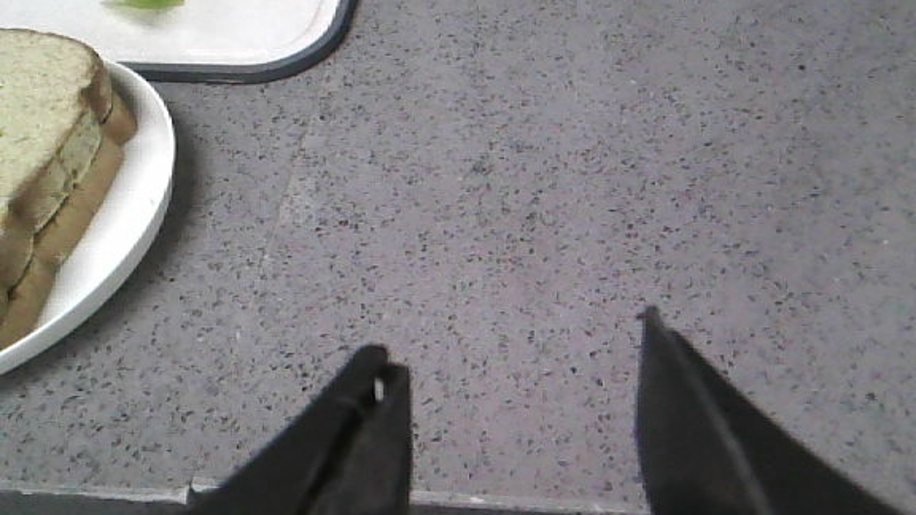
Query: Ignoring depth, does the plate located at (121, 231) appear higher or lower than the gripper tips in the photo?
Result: In the photo, the plate located at (121, 231) appears higher than the gripper tips.
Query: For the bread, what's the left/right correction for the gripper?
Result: Should be 0.180 m left.
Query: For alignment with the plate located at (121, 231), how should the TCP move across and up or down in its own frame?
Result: The gripper should go 0.160 m left and 0.060 m down.
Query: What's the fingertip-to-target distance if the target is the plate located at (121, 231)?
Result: About 0.258 m.
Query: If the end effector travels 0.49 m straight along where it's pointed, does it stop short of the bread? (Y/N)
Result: N
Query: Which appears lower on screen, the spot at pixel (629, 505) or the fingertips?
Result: The spot at pixel (629, 505) is lower in the photo.
